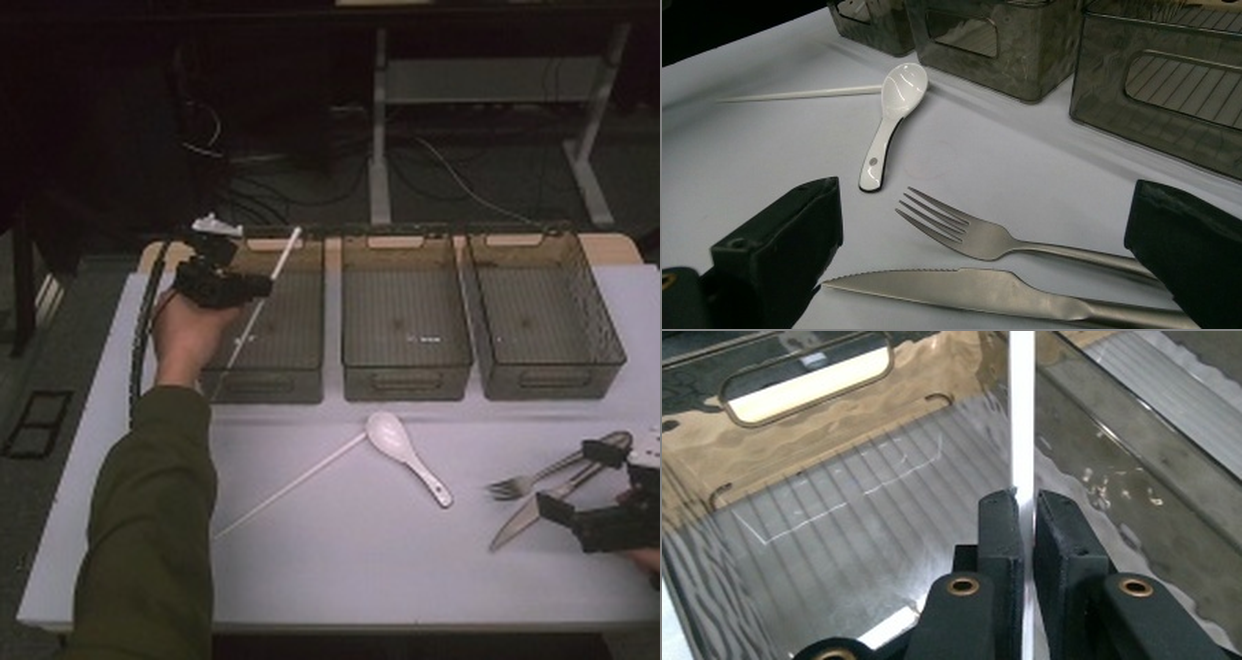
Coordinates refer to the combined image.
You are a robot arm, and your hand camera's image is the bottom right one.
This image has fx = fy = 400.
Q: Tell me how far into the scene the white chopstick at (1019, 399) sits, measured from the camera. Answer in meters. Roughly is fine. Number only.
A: 0.11
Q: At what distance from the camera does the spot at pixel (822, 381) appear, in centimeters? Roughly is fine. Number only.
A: 21
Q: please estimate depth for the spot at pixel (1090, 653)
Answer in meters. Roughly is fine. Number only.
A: 0.07
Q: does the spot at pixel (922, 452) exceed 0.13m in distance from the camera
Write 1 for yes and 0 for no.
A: 1
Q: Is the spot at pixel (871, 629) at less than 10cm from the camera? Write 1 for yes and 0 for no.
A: 0
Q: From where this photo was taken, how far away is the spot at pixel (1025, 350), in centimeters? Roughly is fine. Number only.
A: 10
